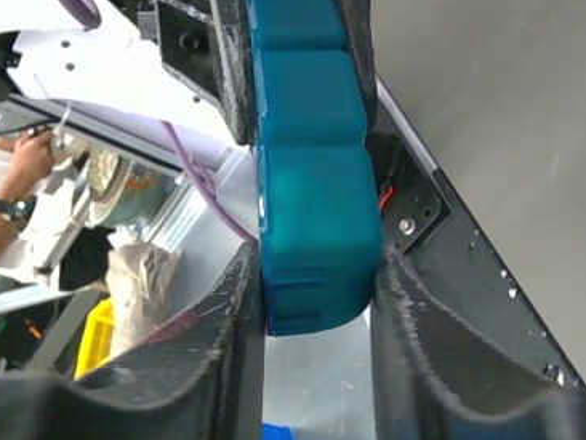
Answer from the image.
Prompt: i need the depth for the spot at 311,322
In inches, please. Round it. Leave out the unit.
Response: 5

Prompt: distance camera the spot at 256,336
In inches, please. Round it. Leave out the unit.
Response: 4

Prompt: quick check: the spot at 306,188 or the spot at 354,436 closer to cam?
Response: spot at 306,188

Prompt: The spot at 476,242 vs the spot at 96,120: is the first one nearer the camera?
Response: yes

